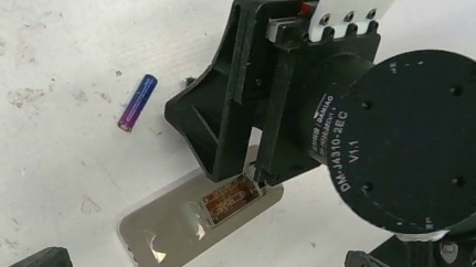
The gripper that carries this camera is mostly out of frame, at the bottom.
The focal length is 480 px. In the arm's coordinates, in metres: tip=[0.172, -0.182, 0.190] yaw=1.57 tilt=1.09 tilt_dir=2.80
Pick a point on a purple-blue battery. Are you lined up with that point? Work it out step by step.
Purple-blue battery: at (148, 83)
Going straight down, the gripper lands at: (61, 255)
Offset right in the picture ≈ 0.051 m
Offset up in the picture ≈ 0.119 m
Picture right, in the arm's axes = (cos(yaw), sin(yaw)) = (cos(1.57), sin(1.57)) = (0.001, 1.000)
Picture up, in the arm's axes = (-sin(yaw), cos(yaw)) = (-1.000, 0.001)
Move = offset right · picture right + offset up · picture up = 0.051 · (0.001, 1.000) + 0.119 · (-1.000, 0.001) = (-0.119, 0.051) m
Target = tip + move = (0.172, -0.182) + (-0.119, 0.051) = (0.053, -0.131) m
Length of the move = √((-0.119)² + 0.051²) = 0.129 m
Lined up (within 0.02 m)? 0.129 ≥ 0.02, so no
